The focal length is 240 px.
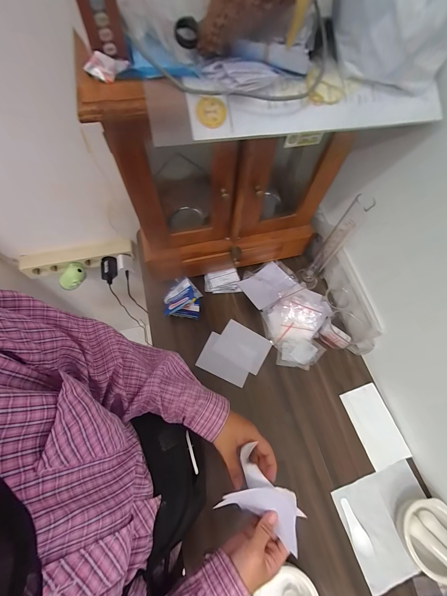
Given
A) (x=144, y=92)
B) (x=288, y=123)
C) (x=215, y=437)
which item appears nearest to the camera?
(x=144, y=92)

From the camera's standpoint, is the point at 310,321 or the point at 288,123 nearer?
the point at 288,123

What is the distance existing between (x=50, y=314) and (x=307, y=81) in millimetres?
376

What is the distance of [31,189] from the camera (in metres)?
0.550

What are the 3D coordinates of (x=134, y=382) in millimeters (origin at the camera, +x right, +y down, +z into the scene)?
(-118, 111, 322)

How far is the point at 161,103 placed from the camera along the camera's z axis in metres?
0.246

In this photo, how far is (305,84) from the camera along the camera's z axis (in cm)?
26.0

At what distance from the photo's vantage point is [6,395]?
0.170 metres

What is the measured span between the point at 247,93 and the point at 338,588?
69.5 centimetres

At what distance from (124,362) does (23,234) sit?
58.2 cm

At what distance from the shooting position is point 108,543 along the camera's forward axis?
0.637ft

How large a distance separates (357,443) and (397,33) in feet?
1.967

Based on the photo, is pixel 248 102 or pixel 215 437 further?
pixel 215 437

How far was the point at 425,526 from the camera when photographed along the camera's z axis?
0.404 meters

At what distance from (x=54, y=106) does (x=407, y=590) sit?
3.086ft

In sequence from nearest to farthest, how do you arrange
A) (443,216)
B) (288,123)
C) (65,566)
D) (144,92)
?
(65,566)
(144,92)
(288,123)
(443,216)

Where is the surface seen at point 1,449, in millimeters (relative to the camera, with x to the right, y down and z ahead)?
(-153, 104, 168)

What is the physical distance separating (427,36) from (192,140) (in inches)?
9.25

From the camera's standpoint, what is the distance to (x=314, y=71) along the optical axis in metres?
0.263

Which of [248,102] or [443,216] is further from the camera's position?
[443,216]

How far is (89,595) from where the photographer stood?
173 millimetres

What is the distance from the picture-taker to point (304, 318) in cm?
55.2

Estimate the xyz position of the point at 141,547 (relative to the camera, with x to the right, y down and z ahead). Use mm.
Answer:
(-84, 255, 250)
